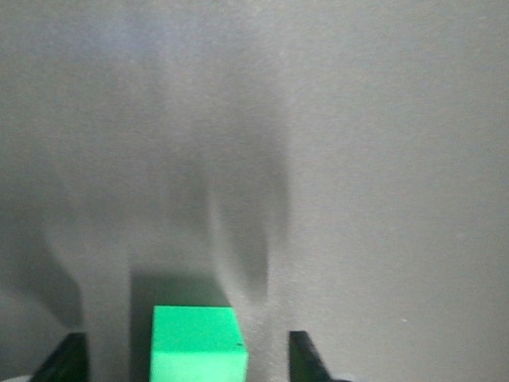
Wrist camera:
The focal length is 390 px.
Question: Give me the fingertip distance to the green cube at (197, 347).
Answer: 3.0 centimetres

